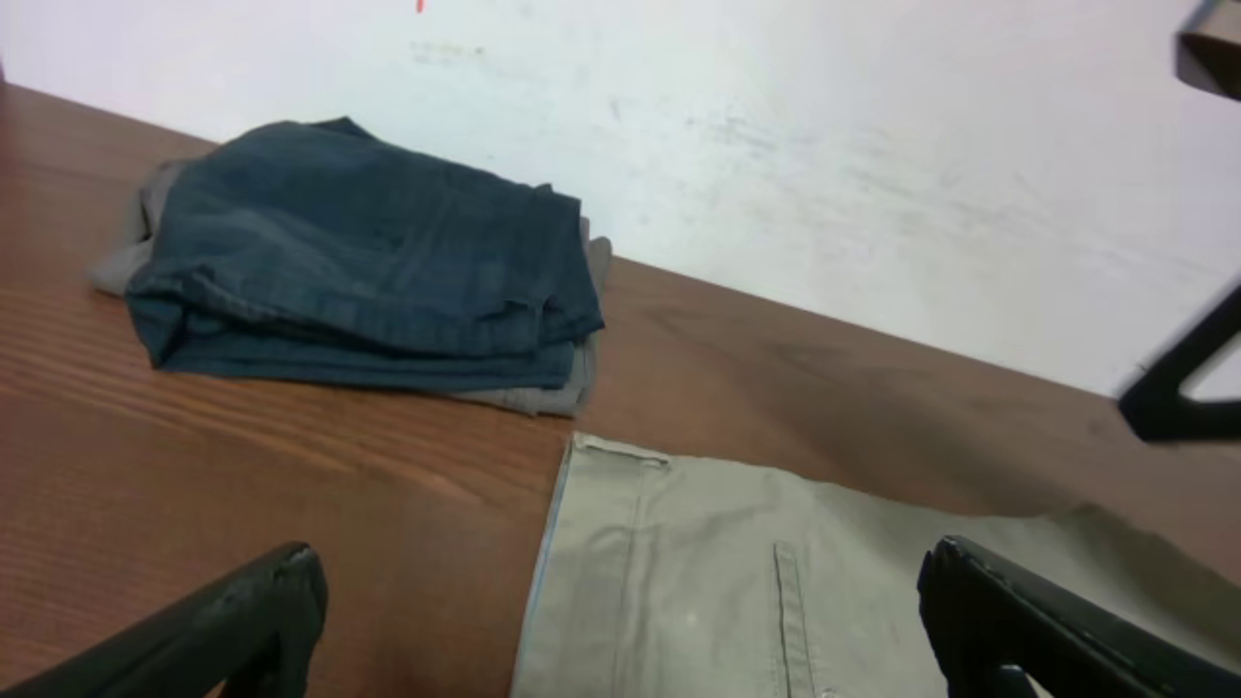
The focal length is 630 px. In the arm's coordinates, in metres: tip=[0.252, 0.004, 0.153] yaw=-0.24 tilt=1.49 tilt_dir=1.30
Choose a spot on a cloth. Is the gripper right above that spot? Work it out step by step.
Cloth: pixel (683, 536)
Spot straight below the gripper: below the image
Gap right in the image ≈ 0.084 m
Gap up in the image ≈ 0.170 m
Image right, in the arm's axes = (cos(yaw), sin(yaw)) = (cos(-0.24), sin(-0.24)) = (0.971, -0.238)
Image up, in the arm's axes = (-sin(yaw), cos(yaw)) = (0.238, 0.971)
Move = gap right × image right + gap up × image up = 0.084 × (0.971, -0.238) + 0.170 × (0.238, 0.971) = (0.122, 0.145) m
Target = tip + move = (0.252, 0.004) + (0.122, 0.145) = (0.374, 0.149) m
Distance to move = √(0.122² + 0.145²) = 0.189 m
Lined up (within 0.02 m)? 0.189 ≥ 0.02, so no
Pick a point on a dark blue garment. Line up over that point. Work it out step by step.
Dark blue garment: pixel (359, 264)
Spot straight below the gripper: below the image
Gap right in the image ≈ -0.131 m
Gap up in the image ≈ 0.289 m
Image right, in the arm's axes = (cos(yaw), sin(yaw)) = (cos(-0.24), sin(-0.24)) = (0.971, -0.238)
Image up, in the arm's axes = (-sin(yaw), cos(yaw)) = (0.238, 0.971)
Move = gap right × image right + gap up × image up = -0.131 × (0.971, -0.238) + 0.289 × (0.238, 0.971) = (-0.058, 0.312) m
Target = tip + move = (0.252, 0.004) + (-0.058, 0.312) = (0.194, 0.316) m
Distance to move = √((-0.058)² + 0.312²) = 0.317 m
Already lined up (within 0.02 m)? 0.317 ≥ 0.02, so no
